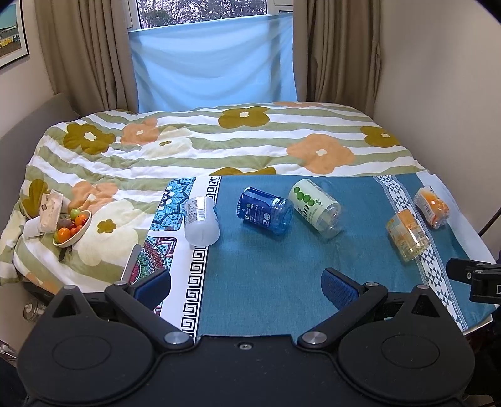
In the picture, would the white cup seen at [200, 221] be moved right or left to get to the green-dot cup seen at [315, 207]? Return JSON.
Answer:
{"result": "right"}
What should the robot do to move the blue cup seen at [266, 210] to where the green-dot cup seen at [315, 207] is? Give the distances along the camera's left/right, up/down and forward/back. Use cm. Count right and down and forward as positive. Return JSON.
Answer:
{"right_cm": 8.5, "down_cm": -0.6, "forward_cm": -0.1}
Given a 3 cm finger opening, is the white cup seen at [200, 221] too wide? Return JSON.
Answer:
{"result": true}
